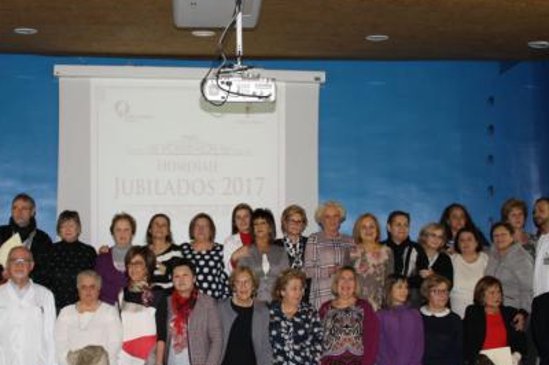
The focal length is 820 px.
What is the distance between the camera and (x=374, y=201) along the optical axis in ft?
30.8

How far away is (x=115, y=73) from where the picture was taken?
8.52 metres

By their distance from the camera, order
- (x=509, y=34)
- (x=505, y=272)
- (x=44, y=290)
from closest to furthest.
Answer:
1. (x=44, y=290)
2. (x=505, y=272)
3. (x=509, y=34)

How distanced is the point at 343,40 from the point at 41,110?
327 centimetres

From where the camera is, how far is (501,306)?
236 inches

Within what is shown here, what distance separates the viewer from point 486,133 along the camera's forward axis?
31.6 ft

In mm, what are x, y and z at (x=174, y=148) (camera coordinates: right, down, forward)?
(-1058, -358, 8693)

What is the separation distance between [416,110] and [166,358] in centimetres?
510

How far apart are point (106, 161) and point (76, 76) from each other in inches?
37.1

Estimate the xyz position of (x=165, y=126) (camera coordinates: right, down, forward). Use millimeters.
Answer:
(-1158, -591, 8679)

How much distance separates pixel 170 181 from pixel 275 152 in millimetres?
1163

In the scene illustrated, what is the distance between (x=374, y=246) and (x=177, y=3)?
2.33 meters

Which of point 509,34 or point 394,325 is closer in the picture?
point 394,325

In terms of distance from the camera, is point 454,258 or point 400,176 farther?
point 400,176

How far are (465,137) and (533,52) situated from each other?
1.16 metres

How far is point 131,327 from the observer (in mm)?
5469

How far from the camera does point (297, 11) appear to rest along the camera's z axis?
7.15 meters

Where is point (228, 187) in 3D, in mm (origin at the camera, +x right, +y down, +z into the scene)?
(-492, 52, 8759)

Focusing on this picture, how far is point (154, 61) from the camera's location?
9139 millimetres

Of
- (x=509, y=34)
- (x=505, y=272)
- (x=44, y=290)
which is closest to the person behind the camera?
(x=44, y=290)

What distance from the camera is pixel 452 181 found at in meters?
9.57

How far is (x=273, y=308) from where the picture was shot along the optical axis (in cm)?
544

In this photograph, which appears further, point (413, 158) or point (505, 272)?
point (413, 158)
